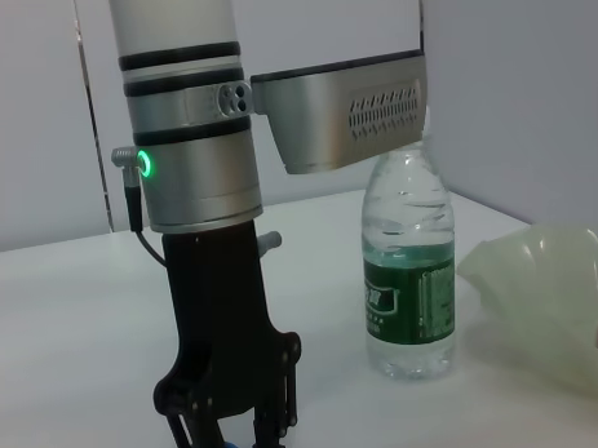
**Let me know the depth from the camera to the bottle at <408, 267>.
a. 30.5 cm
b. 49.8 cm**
b

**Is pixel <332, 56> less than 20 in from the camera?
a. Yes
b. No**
b

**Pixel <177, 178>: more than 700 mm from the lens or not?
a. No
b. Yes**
a

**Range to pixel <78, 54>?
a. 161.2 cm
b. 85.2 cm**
b

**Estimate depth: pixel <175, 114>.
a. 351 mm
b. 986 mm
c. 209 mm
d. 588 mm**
a

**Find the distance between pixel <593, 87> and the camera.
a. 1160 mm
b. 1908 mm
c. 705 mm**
c

